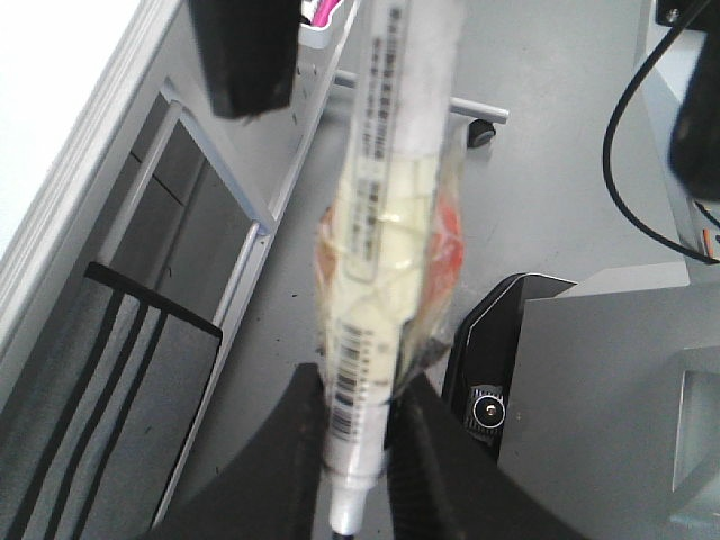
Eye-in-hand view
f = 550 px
Say how much deeper the spot at pixel (x=551, y=69) sits than the spot at pixel (x=209, y=323). Answer in mm. Tell me briefly.
The spot at pixel (x=551, y=69) is 656 mm farther back.
Distance of the spot at pixel (x=560, y=469) relative to the spot at pixel (x=6, y=480), in mm? Tell me briefly.
559 mm
Along the optical axis, what's the offset from the spot at pixel (x=6, y=480) to the spot at pixel (x=560, y=469), in mm? Tell me briefly.
Something like 309 mm.
